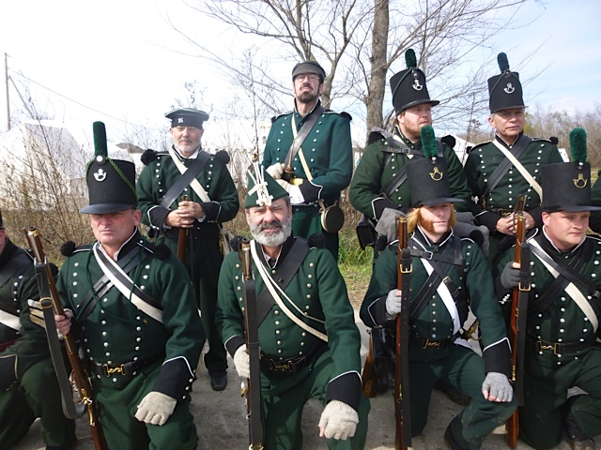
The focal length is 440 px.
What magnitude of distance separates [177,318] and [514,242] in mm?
2479

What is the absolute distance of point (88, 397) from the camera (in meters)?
2.68

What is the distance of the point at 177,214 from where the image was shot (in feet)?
11.8

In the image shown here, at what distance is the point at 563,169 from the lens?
2.94 m

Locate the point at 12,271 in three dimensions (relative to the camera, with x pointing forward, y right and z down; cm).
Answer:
(297, -194, 31)

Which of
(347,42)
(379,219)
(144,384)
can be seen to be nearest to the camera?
(144,384)

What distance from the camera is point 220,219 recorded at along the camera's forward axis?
12.8 ft

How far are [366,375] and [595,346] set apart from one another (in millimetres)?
1654

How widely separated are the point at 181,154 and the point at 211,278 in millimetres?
1151

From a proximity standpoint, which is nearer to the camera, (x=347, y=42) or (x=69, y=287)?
(x=69, y=287)

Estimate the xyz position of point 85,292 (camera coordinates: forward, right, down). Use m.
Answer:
(2.77, -1.35, 0.42)

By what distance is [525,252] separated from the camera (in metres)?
2.87

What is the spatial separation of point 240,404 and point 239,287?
1.30m

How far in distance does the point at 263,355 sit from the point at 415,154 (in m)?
2.06

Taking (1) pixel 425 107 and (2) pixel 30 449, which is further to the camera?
(1) pixel 425 107

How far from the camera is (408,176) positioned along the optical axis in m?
3.21

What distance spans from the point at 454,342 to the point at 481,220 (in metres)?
1.17

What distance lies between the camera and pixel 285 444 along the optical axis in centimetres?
287

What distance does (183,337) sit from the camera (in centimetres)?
272

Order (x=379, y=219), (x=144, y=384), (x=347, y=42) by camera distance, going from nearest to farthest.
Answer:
(x=144, y=384) → (x=379, y=219) → (x=347, y=42)

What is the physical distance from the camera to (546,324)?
3033 millimetres

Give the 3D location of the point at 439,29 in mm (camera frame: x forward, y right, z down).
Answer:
(7871, 2483, -3510)
